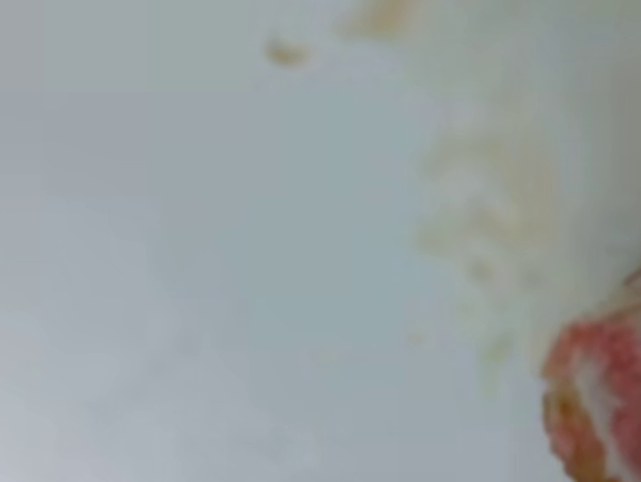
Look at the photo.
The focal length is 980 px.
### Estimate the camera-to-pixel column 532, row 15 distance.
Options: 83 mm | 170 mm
170 mm

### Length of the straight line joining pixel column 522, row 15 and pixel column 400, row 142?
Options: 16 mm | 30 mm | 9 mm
30 mm

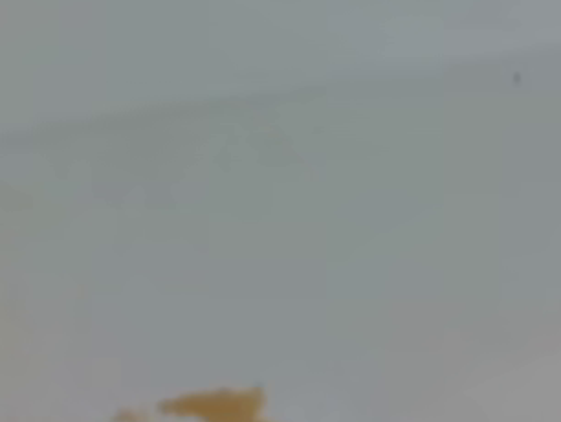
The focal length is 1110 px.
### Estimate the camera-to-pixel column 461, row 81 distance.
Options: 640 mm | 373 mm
640 mm

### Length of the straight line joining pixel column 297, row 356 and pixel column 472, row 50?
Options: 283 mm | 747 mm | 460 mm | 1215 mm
283 mm

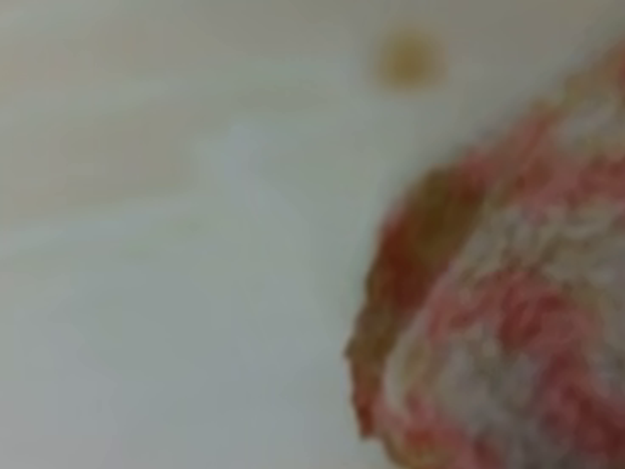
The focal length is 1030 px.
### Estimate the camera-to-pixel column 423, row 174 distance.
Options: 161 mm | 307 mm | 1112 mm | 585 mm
161 mm

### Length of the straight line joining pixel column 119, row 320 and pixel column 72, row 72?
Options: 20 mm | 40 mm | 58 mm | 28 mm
40 mm

